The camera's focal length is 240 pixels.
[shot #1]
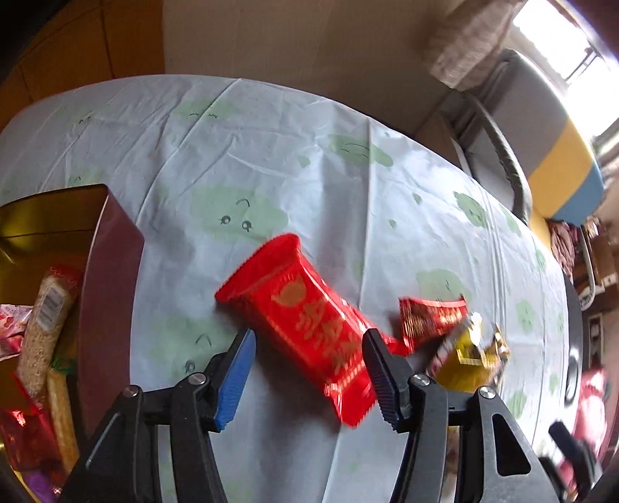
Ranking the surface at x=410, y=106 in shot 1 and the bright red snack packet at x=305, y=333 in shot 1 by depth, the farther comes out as the surface at x=410, y=106 in shot 1.
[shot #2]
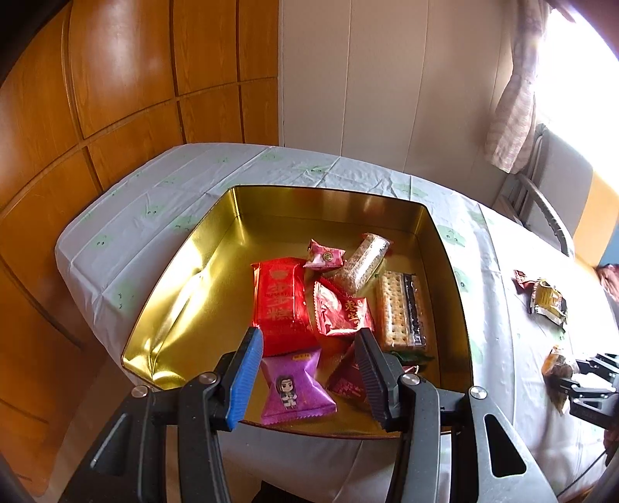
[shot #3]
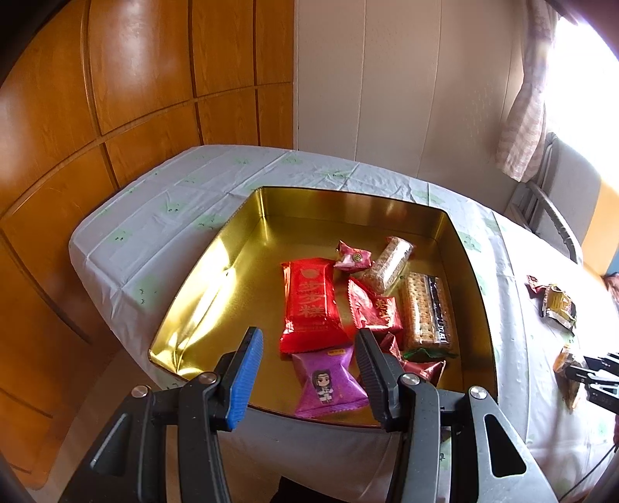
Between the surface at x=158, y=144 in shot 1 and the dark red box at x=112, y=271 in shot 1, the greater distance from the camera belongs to the surface at x=158, y=144 in shot 1.
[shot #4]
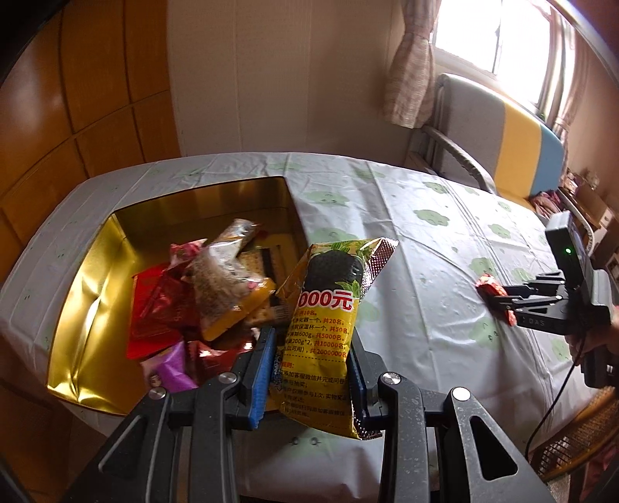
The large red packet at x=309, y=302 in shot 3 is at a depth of 0.22 meters.
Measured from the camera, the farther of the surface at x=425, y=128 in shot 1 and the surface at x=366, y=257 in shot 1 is the surface at x=425, y=128 in shot 1.
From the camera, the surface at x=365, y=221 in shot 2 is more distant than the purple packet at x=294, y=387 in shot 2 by 0.17 meters.
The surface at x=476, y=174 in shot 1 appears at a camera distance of 0.64 meters.
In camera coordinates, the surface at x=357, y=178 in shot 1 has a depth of 0.19 meters.
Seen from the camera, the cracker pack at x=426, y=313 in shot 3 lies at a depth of 0.21 meters.
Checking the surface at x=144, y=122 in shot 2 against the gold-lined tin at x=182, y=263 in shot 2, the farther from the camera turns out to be the surface at x=144, y=122 in shot 2.
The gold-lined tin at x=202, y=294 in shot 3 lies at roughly 0.23 meters from the camera.
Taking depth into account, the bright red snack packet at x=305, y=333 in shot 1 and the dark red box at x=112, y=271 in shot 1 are 0.11 meters apart.
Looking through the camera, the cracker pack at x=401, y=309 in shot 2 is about 0.21 meters away.
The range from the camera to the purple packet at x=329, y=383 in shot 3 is 0.16 meters.
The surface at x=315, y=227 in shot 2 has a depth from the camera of 0.32 meters.
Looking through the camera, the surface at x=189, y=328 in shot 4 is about 0.18 meters away.
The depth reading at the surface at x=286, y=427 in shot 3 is 0.16 meters.
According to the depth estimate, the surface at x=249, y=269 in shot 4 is 0.23 meters from the camera.
